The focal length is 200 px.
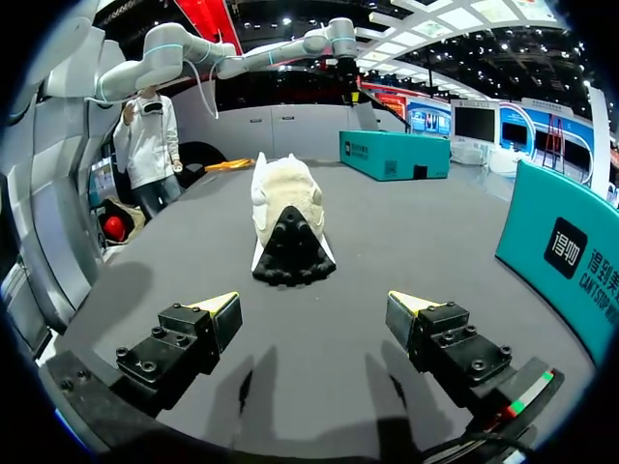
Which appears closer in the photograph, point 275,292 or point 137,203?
point 275,292

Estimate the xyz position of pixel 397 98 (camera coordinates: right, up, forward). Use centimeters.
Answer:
(263.2, 389.3, 517.3)

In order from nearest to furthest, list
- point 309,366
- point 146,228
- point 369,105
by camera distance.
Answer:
point 309,366
point 146,228
point 369,105

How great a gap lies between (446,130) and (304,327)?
26.253 feet

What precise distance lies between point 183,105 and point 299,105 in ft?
5.218

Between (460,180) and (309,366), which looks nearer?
(309,366)

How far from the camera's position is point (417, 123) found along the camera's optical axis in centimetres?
551.4

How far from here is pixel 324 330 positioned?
6.08 inches

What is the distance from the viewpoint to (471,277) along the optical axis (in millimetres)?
184

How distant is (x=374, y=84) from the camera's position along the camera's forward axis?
4911mm

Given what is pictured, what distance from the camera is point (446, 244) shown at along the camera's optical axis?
10.00 inches

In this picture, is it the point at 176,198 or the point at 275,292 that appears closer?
the point at 275,292

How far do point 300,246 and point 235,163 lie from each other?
919mm

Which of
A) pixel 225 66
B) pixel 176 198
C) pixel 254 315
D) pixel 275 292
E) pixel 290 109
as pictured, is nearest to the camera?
pixel 254 315

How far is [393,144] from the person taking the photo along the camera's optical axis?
1.705 ft

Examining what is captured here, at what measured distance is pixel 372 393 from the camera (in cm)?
9.8

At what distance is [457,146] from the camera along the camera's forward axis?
5044 mm

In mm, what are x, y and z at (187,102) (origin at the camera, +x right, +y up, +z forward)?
(-1677, 1587, 1995)

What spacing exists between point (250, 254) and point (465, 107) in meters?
7.655

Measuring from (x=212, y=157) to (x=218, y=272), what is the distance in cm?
263.7

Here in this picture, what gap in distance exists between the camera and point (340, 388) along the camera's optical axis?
10.5cm

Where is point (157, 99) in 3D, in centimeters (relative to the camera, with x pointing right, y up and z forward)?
(-111.5, 88.1, 93.6)

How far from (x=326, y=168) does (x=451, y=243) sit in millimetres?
576
